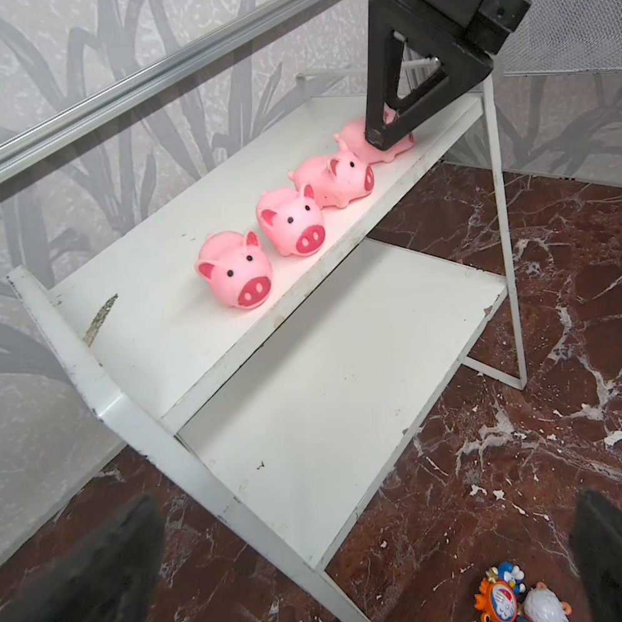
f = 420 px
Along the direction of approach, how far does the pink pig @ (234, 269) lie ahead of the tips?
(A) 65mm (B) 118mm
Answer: B
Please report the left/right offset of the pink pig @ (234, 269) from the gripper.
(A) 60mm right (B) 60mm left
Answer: B
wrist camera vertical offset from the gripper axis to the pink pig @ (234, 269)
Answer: 2mm up
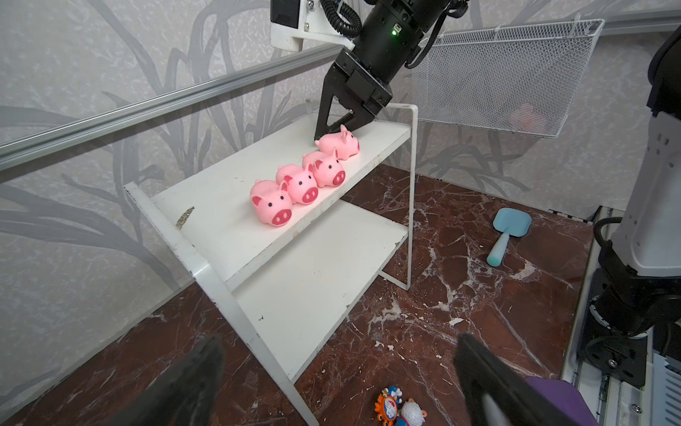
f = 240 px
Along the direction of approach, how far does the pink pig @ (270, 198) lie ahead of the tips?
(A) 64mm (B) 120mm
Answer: B
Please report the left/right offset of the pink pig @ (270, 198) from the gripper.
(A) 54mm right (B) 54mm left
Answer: B
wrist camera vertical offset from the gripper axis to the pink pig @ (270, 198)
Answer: 8mm up
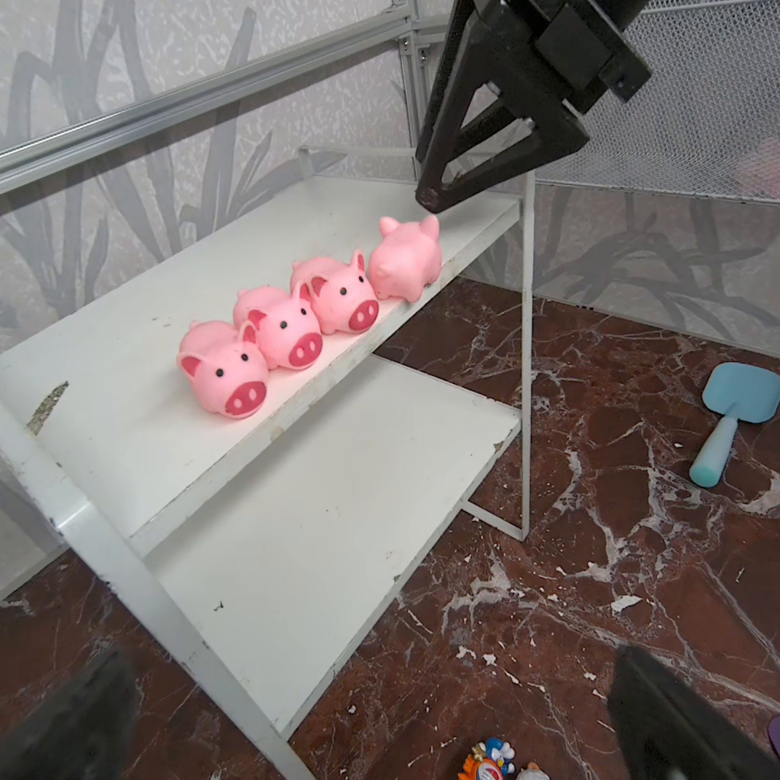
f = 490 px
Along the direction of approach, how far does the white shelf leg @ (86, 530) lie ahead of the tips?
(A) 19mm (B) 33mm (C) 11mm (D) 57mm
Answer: D
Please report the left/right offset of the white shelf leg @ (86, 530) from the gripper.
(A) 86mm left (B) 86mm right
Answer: A
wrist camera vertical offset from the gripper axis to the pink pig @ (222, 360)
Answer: 14mm up
